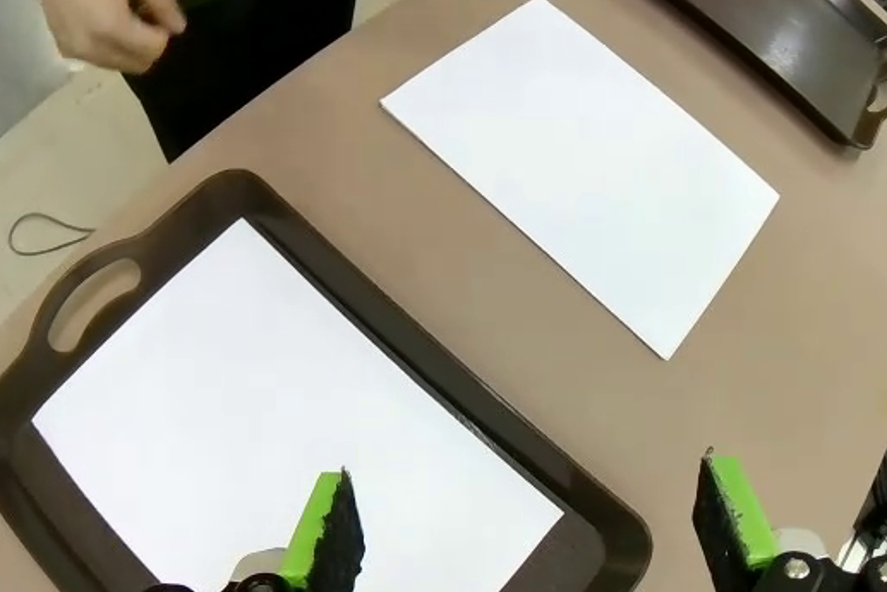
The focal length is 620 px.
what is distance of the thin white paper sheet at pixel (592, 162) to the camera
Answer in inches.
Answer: 19.6 inches.
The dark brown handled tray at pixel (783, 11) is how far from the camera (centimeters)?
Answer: 64.6 centimeters.
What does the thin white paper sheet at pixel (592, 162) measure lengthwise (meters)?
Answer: 0.299 meters.
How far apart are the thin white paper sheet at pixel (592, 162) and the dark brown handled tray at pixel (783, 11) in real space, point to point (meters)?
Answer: 0.385 meters.
